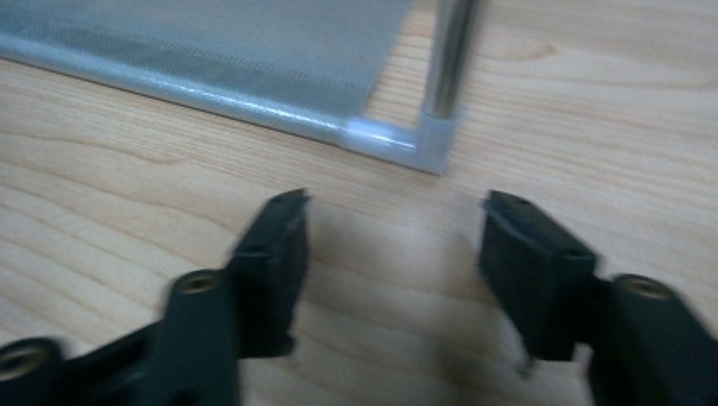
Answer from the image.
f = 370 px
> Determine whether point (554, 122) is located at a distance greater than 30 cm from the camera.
No.
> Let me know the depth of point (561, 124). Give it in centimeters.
Somewhere near 13.4 cm.
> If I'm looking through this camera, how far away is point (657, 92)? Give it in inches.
Close to 5.5 in.
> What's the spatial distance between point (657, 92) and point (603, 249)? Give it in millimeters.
Around 75 mm.
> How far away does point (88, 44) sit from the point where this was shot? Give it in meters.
I'd say 0.151 m.
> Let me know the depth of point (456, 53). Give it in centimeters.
8.4 cm from the camera.
